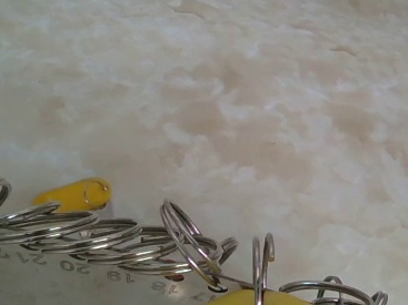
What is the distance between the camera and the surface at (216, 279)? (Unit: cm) Close to 10.1 cm.
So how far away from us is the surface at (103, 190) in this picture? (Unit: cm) Roughly 29.7 cm.
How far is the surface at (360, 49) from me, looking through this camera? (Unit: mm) Around 433 mm.
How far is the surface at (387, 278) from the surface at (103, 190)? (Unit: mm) approx 199 mm
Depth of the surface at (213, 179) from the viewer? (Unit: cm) 31.7 cm.
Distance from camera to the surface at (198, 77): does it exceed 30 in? No.
